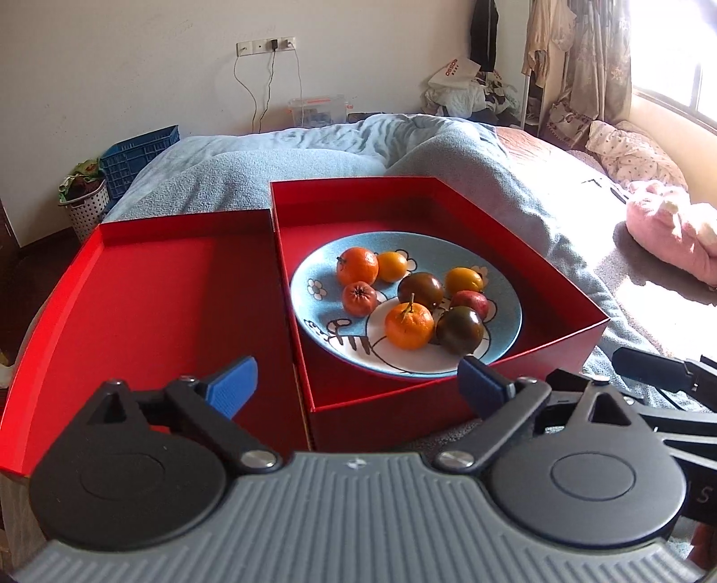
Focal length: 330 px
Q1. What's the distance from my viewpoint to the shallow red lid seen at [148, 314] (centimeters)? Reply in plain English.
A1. The shallow red lid seen at [148, 314] is at a depth of 28 cm.

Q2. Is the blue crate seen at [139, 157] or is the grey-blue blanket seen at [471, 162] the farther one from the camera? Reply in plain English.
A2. Checking the blue crate seen at [139, 157] against the grey-blue blanket seen at [471, 162], the farther from the camera turns out to be the blue crate.

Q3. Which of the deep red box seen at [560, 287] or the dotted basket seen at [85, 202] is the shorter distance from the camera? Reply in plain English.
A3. For the deep red box seen at [560, 287] versus the dotted basket seen at [85, 202], closer to the camera is the deep red box.

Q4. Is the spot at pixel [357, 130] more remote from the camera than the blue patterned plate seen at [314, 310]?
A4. Yes

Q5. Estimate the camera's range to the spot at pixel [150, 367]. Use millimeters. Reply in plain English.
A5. The camera is separated from the spot at pixel [150, 367] by 231 mm.

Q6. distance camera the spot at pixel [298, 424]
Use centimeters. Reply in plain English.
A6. The camera sees the spot at pixel [298, 424] at a depth of 21 cm.

